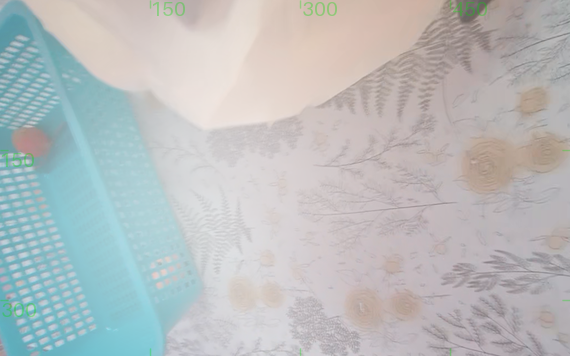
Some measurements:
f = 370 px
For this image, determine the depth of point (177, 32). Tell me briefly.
Somewhere near 9.9 cm.
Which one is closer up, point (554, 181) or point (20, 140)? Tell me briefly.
The nearer one is point (554, 181).
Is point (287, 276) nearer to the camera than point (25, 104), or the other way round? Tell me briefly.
Point (287, 276) is closer to the camera.
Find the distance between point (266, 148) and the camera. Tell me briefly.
39.9 cm.
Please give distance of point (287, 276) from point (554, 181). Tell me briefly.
Around 26.3 cm.
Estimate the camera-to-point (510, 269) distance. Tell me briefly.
The camera is 29.3 cm from point (510, 269).
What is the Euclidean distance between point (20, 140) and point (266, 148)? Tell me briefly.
It's about 35.3 cm.
